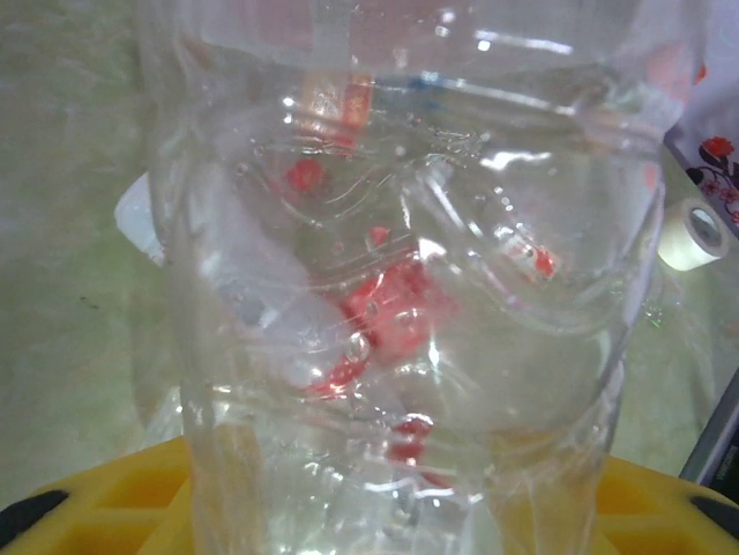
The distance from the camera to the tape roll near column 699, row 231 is 44.1 centimeters.
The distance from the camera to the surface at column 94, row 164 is 26.5 centimeters.
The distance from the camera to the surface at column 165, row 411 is 23.4 centimeters.
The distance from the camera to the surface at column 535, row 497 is 6.4 centimeters.
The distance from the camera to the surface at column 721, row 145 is 55.1 centimeters.
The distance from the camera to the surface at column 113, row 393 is 22.8 centimeters.
